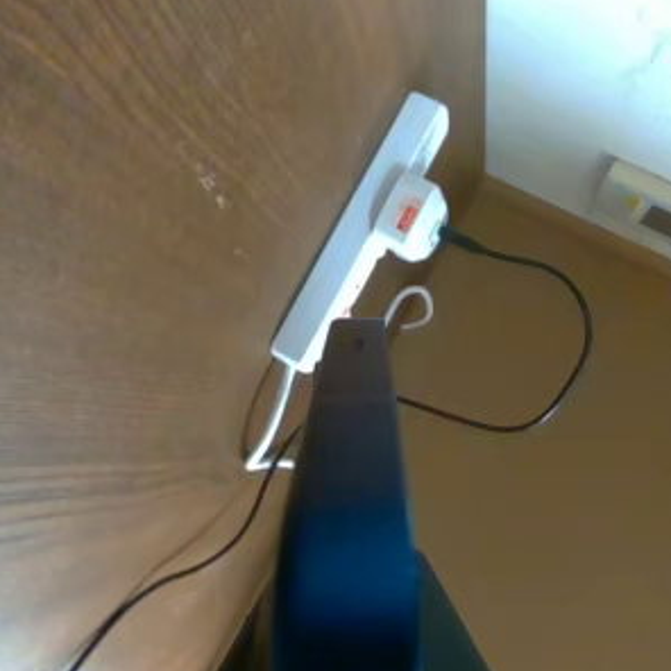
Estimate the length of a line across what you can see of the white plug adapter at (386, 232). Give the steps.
Actual size ~ 20.0 cm
Edges: (306, 373), (448, 125)
Size in pixels = sqrt((448 - 306)**2 + (373 - 125)**2) = 286 px
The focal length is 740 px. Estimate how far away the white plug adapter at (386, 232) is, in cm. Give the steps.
Distance = focal length * actual size / size in pixels = 740 * 20.0 / 286 = 51.7 cm
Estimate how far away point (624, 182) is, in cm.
72.0
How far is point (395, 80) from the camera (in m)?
0.46
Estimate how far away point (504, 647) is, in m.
0.87
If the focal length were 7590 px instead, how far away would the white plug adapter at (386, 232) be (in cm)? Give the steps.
Distance = focal length * actual size / size in pixels = 7590 * 20.0 / 286 = 530.8 cm
